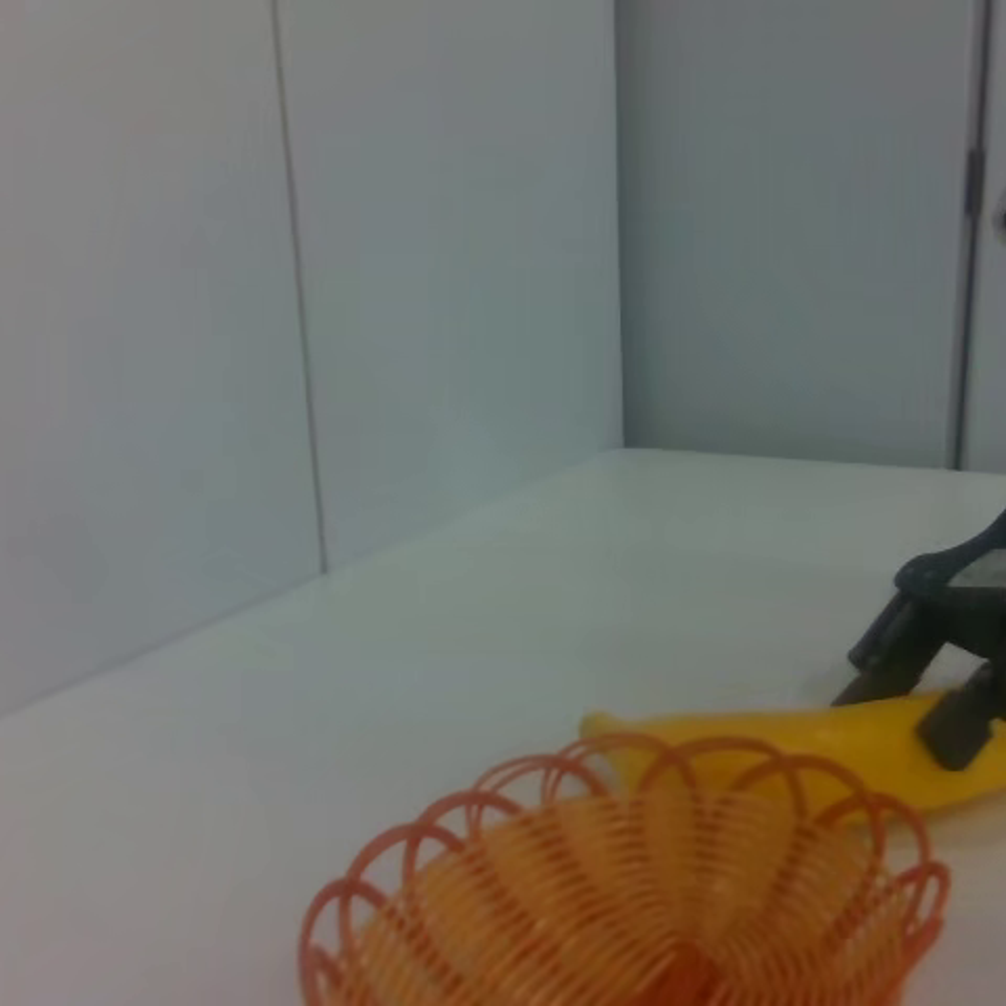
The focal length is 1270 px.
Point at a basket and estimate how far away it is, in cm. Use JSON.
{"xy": [638, 891], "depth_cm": 36.5}
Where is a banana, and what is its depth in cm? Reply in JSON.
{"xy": [868, 738], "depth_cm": 42.5}
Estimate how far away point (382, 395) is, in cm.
77.7
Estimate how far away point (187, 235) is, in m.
0.629
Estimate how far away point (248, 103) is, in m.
0.655
